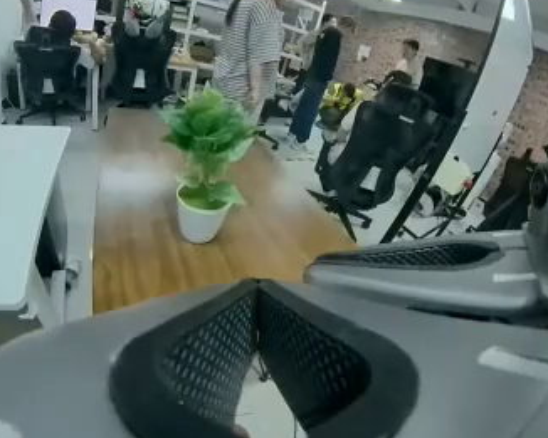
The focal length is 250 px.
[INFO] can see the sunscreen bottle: no
[INFO] nearer item, the plant vs the spot at pixel column 91, row 145: the plant
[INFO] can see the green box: no
[INFO] the spot at pixel column 390, row 185 camera distance: 1.72 metres
